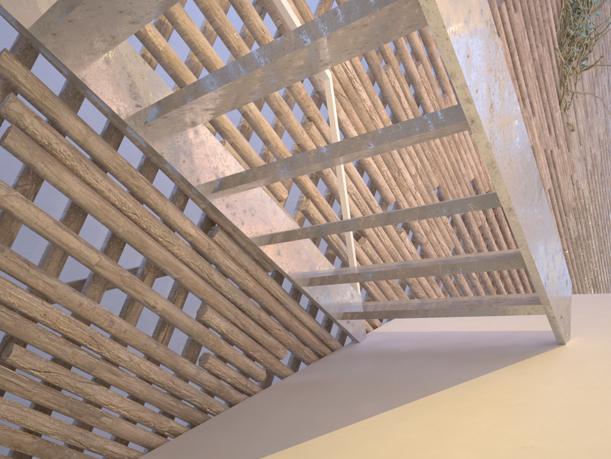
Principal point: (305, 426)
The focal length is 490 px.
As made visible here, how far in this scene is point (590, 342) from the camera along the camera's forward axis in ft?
3.33

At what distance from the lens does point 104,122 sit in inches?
94.7

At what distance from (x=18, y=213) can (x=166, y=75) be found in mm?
2447

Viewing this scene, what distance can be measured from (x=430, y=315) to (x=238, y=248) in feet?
1.46

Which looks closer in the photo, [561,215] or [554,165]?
[554,165]

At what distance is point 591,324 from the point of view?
1.12m

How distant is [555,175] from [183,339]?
2.36 m

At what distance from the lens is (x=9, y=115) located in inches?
27.0

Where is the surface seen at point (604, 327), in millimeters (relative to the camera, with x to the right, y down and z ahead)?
(662, -221, 1088)

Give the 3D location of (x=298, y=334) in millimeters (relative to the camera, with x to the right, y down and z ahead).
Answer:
(-17, -228, 1215)

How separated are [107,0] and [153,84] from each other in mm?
199

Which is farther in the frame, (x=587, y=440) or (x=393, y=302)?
(x=393, y=302)

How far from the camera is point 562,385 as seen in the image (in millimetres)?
839

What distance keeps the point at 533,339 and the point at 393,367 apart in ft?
1.06

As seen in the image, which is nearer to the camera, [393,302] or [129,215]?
[129,215]

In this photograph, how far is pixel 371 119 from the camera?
4.46ft

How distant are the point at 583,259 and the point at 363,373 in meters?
3.37

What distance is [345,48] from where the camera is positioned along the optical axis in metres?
0.61

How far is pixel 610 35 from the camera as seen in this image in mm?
3450

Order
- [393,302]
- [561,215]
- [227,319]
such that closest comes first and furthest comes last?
[227,319] → [393,302] → [561,215]

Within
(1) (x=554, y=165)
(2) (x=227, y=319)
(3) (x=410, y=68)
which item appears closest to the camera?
(2) (x=227, y=319)

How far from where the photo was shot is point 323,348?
4.22ft

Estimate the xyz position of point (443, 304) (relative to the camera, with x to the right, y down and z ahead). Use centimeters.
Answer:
(31, -28, 112)
